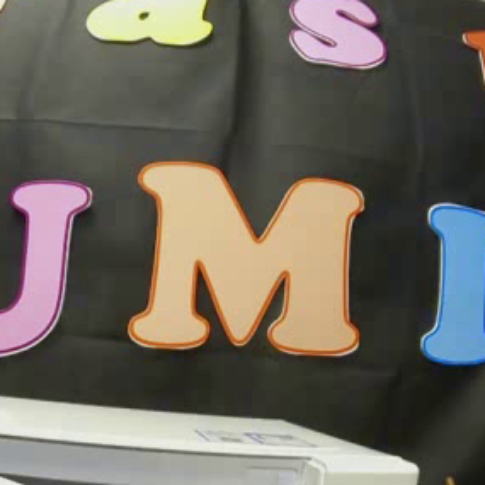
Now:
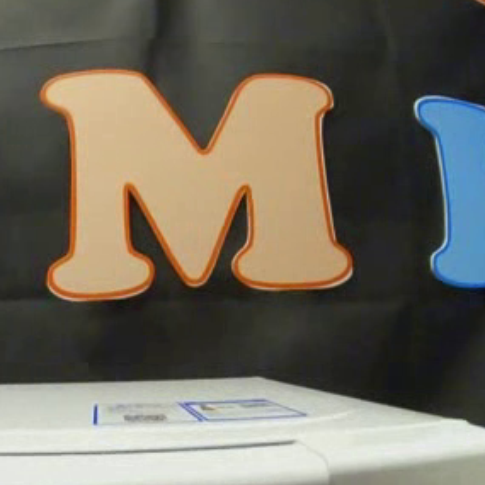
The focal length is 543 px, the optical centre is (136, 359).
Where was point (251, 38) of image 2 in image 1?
[307, 141]
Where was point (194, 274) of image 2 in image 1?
[239, 336]
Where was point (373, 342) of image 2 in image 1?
[368, 401]
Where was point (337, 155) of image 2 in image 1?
[361, 250]
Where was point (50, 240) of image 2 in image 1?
[132, 297]
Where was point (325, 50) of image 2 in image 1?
[365, 156]
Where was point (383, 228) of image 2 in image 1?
[388, 311]
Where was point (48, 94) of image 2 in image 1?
[143, 178]
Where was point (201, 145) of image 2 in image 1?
[257, 234]
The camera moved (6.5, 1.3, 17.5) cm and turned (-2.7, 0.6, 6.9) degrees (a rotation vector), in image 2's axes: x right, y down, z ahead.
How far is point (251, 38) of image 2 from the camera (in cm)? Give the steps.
In image 1: (307, 141)
Lens distortion: too large to triangulate
Depth by eye ~ 56.7 cm
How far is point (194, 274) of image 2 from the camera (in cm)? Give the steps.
In image 1: (239, 336)
Lens distortion: too large to triangulate
Depth by eye ~ 57.2 cm
